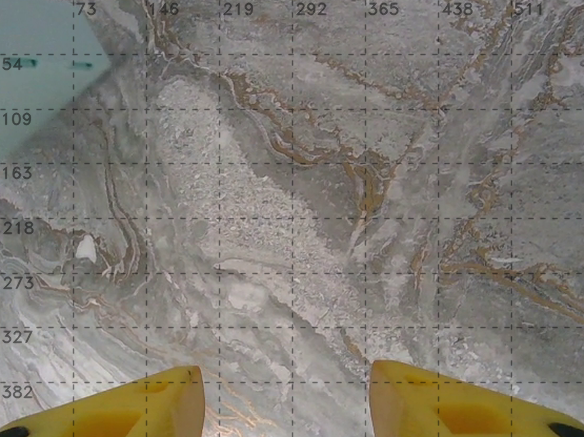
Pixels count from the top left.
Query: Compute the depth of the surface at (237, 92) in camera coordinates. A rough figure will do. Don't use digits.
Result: Twenty-four centimetres.
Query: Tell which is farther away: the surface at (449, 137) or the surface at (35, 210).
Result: The surface at (35, 210).
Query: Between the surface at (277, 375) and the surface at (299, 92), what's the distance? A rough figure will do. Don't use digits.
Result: Fifteen centimetres.
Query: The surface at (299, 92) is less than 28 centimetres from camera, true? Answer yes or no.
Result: Yes.
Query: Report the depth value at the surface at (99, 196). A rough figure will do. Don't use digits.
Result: Twenty-eight centimetres.
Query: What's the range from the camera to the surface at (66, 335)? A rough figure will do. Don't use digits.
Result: Twenty-eight centimetres.
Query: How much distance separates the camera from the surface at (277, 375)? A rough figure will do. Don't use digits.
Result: Twenty centimetres.
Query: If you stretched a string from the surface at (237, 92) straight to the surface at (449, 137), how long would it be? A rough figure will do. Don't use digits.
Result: Twelve centimetres.
